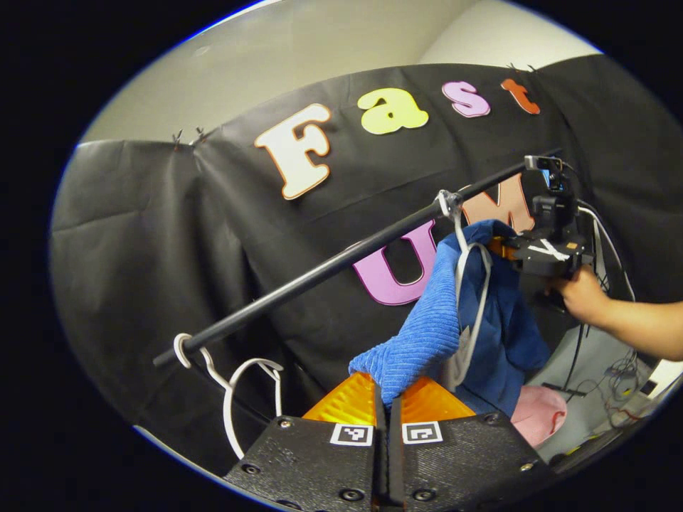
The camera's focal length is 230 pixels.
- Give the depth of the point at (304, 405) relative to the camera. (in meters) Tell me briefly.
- The distance from the camera to the point at (304, 405) is 0.568 meters.
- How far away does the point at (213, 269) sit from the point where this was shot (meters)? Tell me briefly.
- Seen from the camera, the point at (213, 269) lies at a depth of 0.529 meters.
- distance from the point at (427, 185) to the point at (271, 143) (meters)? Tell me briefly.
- The estimated distance from the point at (271, 143) to the point at (427, 185) is 0.518 meters.
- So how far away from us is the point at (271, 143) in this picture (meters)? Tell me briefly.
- The point at (271, 143) sits 0.620 meters from the camera.
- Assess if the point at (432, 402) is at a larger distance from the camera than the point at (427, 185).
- No.
